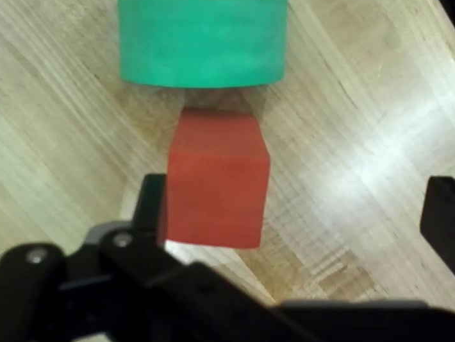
Query: I need to know whether the red block at (218, 154) is too wide for fingers that open to 1.7 cm. Is it?
Options: Yes | No
Result: Yes
Query: To put the red block at (218, 154) at the green half-round block at (201, 42), which way in the frame must it move? Answer with up or down.
Options: down | up
Result: up
